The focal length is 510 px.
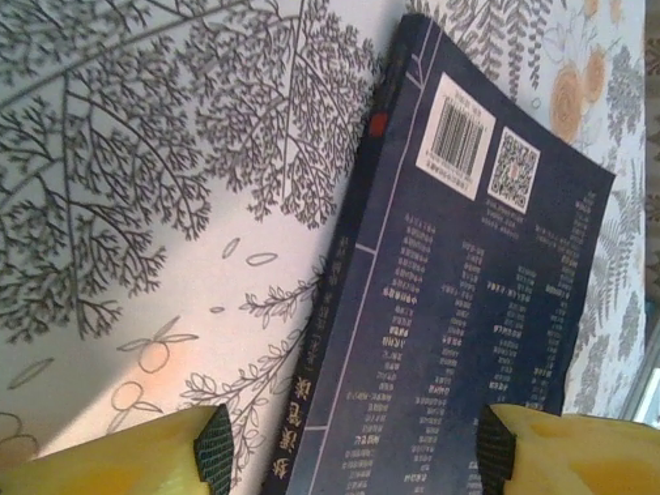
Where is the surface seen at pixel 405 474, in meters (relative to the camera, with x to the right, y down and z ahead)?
(0.025, 0.074, 0.164)

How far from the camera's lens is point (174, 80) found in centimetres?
10.2

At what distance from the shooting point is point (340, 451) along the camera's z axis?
0.471 ft

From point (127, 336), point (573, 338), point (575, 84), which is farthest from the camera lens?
point (575, 84)

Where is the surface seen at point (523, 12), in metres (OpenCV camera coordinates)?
(0.078, -0.094, 0.200)

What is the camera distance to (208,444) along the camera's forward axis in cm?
8.2

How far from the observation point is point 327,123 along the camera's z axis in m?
0.133

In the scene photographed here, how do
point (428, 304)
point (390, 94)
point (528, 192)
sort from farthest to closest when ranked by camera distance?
point (528, 192), point (428, 304), point (390, 94)

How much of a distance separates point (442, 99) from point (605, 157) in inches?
7.84

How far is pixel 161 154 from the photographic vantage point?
10.2 centimetres

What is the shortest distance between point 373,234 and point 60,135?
79mm

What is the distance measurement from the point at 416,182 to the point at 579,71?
0.522 ft

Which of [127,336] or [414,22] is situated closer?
[127,336]

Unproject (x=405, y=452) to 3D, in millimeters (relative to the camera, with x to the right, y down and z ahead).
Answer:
(24, 66, 162)

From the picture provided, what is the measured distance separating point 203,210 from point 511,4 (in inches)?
6.02

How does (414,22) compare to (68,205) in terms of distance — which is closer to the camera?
(68,205)

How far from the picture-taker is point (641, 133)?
34.6cm

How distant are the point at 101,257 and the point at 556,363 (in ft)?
0.648

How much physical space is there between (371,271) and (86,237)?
7.4 centimetres

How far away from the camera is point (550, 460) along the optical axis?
6.8 cm

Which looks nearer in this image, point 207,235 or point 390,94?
point 207,235

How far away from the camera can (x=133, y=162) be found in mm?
98

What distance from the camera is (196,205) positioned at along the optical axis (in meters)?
0.110
